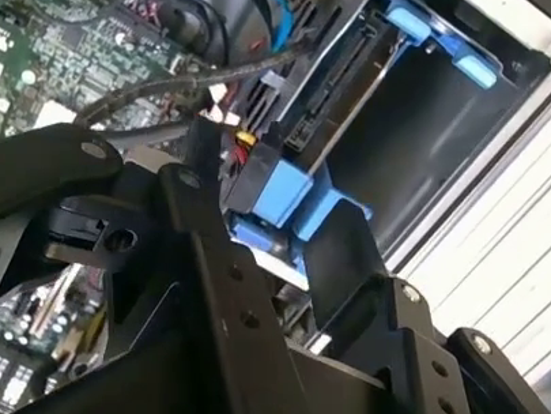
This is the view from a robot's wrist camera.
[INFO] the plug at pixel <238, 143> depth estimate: 0.23m
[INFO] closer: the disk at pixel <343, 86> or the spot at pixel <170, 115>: The disk at pixel <343, 86>
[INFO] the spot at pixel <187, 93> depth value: 0.33m
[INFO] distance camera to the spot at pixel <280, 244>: 0.24m
